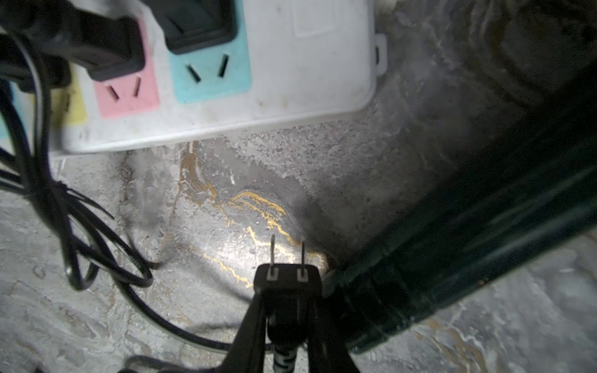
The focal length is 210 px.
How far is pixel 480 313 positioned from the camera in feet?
0.349

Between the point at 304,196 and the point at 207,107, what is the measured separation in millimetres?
62

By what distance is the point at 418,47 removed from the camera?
0.091 m

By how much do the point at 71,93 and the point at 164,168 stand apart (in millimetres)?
51

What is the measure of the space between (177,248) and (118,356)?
12.1 centimetres

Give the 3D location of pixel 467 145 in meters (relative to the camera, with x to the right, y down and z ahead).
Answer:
(0.081, -0.015, 0.094)

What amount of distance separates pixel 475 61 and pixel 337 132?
0.062 m

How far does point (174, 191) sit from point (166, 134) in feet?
0.165

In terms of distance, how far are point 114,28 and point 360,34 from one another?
91mm

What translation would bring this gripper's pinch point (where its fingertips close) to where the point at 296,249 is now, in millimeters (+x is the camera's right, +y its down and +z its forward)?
(-1, -15, 27)

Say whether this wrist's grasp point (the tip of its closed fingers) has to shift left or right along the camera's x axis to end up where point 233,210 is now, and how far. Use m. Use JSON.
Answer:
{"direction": "left", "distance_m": 0.038}

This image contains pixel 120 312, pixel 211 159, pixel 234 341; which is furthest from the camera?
pixel 120 312

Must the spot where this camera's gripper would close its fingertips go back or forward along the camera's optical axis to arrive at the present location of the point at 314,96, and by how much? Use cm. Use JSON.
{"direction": "back", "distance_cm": 1.9}

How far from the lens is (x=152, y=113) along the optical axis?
0.091 metres

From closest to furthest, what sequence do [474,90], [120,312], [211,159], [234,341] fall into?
[234,341], [474,90], [211,159], [120,312]

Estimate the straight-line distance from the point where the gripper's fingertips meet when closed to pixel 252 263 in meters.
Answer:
0.045

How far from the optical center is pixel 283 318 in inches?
3.10

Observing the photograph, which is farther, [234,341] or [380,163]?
[380,163]

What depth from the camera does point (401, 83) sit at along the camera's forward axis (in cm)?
9.5

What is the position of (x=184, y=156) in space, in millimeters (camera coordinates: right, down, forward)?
(-63, -15, 125)

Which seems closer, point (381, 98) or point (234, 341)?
point (234, 341)

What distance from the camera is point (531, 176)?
0.206 feet

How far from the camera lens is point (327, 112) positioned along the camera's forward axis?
0.249ft

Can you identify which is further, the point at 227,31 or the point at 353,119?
the point at 353,119

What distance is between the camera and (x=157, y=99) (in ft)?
0.292

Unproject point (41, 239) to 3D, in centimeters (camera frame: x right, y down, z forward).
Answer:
(-19.7, 4.3, 16.6)

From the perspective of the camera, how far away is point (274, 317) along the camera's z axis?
0.257ft
